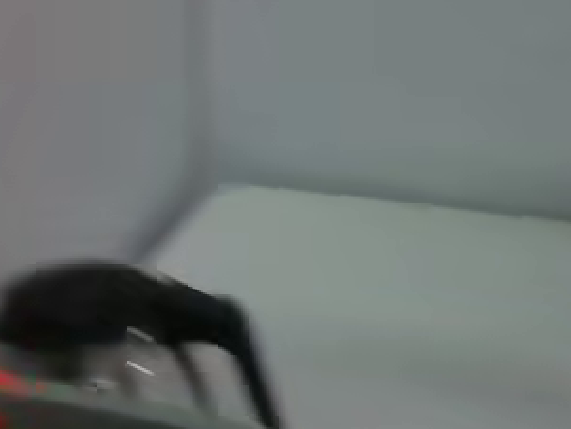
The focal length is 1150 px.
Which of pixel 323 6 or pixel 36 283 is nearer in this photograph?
pixel 36 283

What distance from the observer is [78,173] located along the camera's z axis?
702 millimetres

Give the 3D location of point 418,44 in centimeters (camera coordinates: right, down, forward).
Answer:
(9.6, -12.4, 83.1)

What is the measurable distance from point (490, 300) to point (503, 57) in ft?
0.60

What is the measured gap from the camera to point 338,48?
85.0cm

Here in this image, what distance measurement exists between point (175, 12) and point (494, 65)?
228 mm

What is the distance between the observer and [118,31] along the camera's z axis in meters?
0.73

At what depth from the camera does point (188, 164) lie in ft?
2.86

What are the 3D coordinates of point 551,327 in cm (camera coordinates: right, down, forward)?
(16.7, 7.1, 71.9)

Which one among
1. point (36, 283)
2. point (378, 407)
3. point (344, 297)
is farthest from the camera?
point (344, 297)

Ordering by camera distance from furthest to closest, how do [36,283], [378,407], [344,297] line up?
[344,297] → [378,407] → [36,283]

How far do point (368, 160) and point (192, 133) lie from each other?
0.442 ft

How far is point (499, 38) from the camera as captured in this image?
2.656ft

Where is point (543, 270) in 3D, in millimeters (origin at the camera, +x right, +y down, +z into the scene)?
(176, 39, 780)

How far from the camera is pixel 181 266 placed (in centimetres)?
80.5

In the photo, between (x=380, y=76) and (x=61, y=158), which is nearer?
(x=61, y=158)

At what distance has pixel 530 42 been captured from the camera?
80.5 centimetres

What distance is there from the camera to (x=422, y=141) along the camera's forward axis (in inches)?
33.98

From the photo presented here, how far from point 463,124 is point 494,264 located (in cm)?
11.7

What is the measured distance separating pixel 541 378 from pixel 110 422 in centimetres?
37.4

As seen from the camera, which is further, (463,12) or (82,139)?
(463,12)

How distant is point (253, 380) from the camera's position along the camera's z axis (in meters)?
0.57
